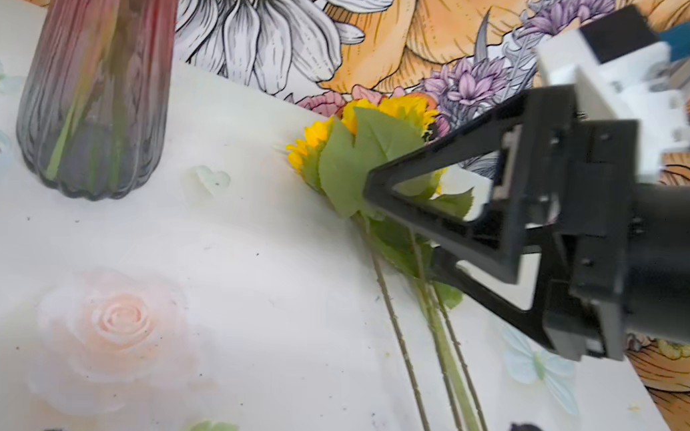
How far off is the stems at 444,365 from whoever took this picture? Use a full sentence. The stems at 444,365 have a depth from the camera of 16.0 inches.
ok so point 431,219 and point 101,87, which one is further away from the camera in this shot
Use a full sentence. Comparing point 101,87 and point 431,219, the more distant object is point 101,87.
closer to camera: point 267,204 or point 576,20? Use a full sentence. In this photo, of point 267,204 and point 576,20, the one closer to the camera is point 267,204.
